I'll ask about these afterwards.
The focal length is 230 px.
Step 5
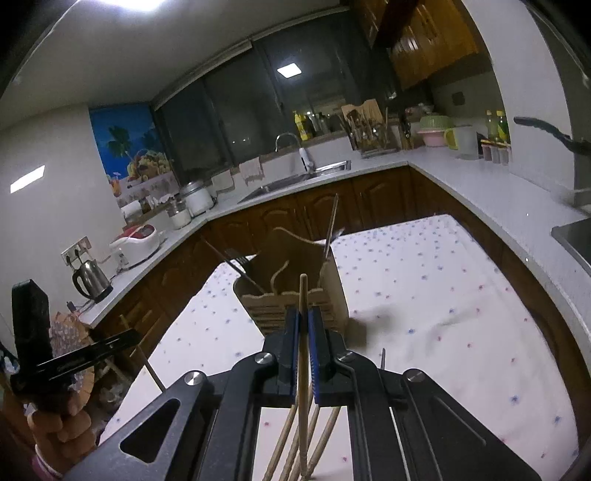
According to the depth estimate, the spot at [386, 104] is 4.9 feet from the camera.
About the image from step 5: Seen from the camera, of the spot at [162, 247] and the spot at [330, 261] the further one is the spot at [162, 247].
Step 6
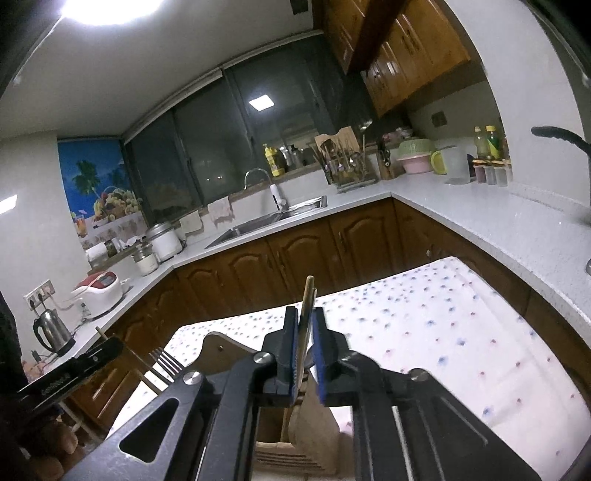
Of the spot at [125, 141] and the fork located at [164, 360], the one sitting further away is the spot at [125, 141].
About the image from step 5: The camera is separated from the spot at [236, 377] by 0.2 feet.
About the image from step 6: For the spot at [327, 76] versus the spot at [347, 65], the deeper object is the spot at [327, 76].
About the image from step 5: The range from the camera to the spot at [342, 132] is 5.2 feet.
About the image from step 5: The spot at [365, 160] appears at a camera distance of 4.8 feet.
